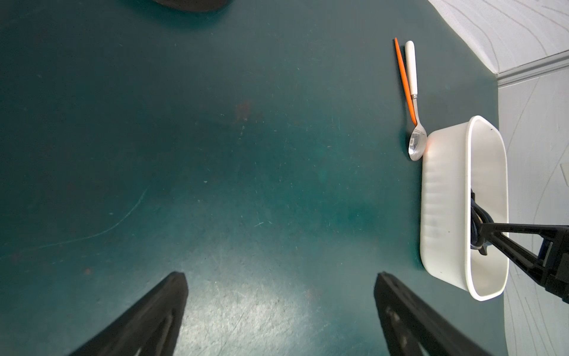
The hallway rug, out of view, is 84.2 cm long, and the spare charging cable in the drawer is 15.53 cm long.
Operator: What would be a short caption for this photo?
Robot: White tub and spoon on a green surface
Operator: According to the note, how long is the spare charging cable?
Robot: 15.53 cm
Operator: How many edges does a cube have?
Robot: A cube has 12 edges.
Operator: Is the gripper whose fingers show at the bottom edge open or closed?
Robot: It is open, with its two fingers wide apart.
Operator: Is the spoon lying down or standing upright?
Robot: The spoon is lying down.
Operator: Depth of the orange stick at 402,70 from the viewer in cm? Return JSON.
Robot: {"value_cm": 30}
